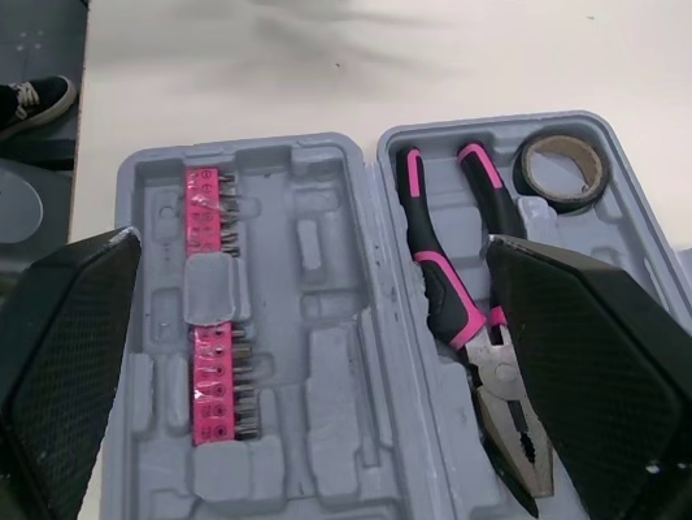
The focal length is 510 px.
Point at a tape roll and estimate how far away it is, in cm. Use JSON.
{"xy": [590, 159], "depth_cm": 25.3}
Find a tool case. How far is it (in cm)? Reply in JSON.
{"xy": [368, 416], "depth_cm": 20.4}
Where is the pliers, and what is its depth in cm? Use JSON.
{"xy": [514, 438], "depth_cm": 19.7}
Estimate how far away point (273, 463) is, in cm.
19.7
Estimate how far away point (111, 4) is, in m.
0.340
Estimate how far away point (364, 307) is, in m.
0.225
